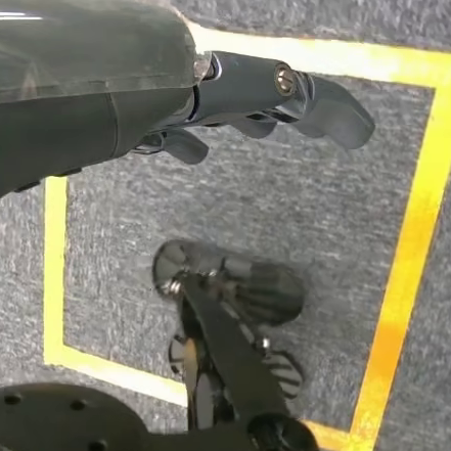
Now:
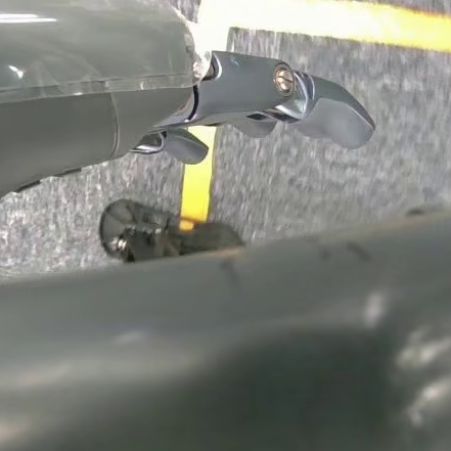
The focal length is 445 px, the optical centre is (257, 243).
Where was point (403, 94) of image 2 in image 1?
out of view
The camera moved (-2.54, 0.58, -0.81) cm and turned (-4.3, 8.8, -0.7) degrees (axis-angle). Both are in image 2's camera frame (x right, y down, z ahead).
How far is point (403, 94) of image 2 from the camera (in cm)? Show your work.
In image 1: out of view, so can't triangulate
Estimated depth ≈ 56.1 cm
